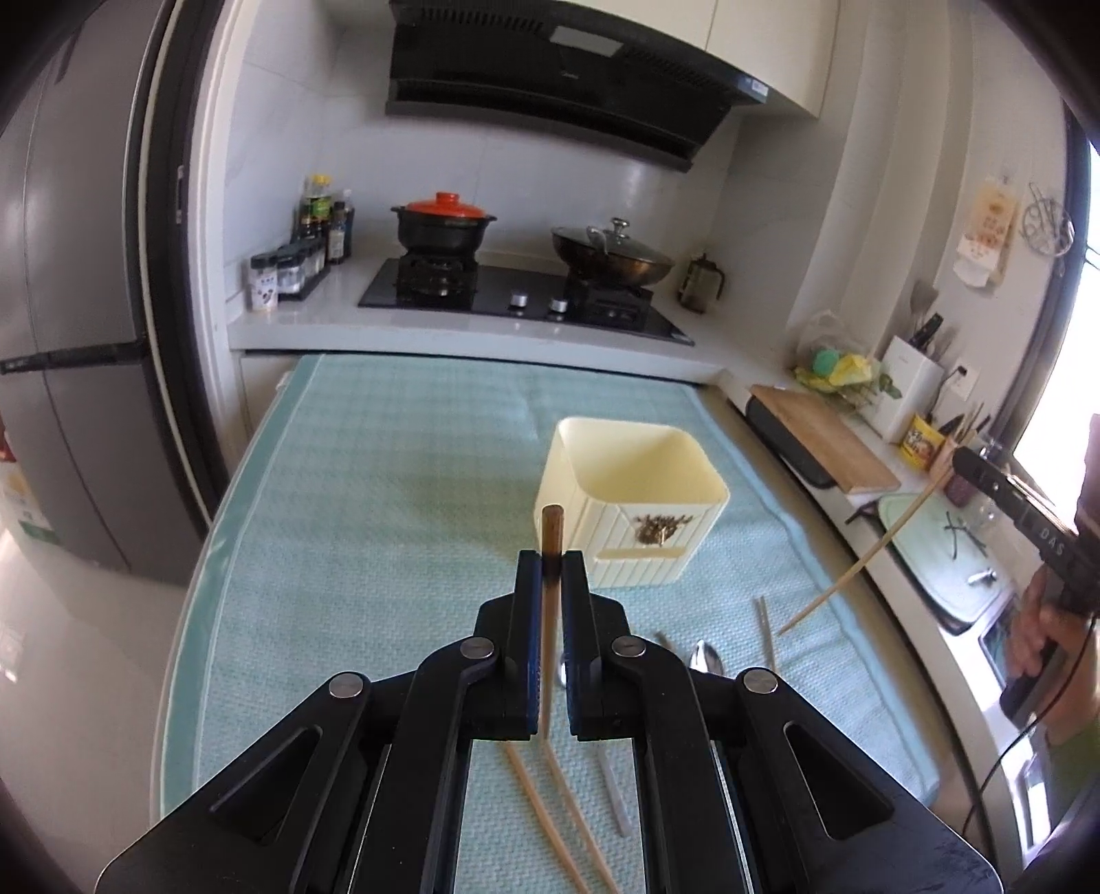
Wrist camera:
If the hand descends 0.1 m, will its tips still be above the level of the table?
Yes.
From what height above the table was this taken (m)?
The camera is at 0.348 m.
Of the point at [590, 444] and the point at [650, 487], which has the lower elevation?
It's the point at [650, 487].
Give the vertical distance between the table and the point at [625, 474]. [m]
Its height is 0.068 m.
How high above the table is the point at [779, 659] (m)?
Its height is 0.000 m.
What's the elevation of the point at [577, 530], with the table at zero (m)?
It's 0.084 m up.
